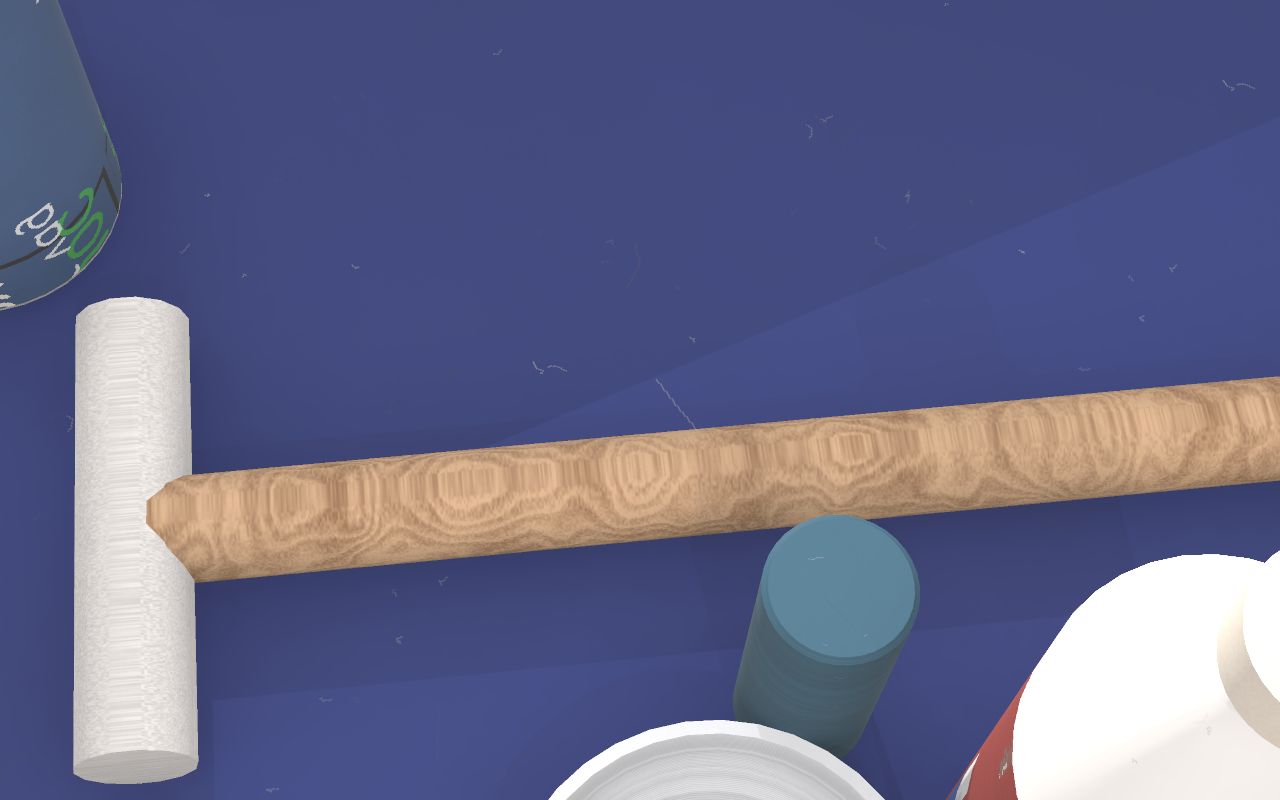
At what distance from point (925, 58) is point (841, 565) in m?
0.197

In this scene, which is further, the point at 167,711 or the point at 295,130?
the point at 295,130

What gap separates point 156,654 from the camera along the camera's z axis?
445 mm

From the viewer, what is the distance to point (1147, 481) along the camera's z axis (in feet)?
1.569

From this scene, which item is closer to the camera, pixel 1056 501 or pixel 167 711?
pixel 167 711

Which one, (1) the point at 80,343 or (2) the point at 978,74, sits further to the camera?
(2) the point at 978,74

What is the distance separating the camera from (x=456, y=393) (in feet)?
1.643

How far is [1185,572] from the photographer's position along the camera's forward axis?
0.337m

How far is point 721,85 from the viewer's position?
54.1 centimetres

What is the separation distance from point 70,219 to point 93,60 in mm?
69

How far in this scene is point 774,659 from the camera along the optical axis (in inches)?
16.00

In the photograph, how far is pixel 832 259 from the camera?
1.706ft

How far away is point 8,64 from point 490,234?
13.3 centimetres

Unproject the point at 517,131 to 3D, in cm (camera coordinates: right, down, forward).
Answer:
(-3.2, -7.1, 53.3)

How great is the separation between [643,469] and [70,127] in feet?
0.506

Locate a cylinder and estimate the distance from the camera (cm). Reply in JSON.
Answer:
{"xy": [826, 630], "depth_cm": 39.3}

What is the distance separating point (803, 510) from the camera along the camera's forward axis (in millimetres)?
471

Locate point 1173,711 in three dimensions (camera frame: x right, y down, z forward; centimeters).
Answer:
(8.2, 4.8, 31.1)
